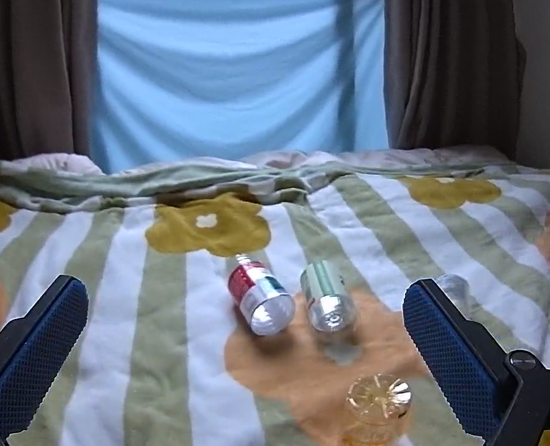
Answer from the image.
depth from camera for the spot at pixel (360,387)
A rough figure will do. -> 311 mm
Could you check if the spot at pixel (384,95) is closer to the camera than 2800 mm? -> yep
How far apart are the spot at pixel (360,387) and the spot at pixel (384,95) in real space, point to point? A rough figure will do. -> 1190 mm
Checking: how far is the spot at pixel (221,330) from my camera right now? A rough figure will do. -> 484 mm
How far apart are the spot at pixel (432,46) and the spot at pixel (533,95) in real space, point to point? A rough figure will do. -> 463 mm
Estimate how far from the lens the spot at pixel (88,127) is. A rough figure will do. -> 1072 mm
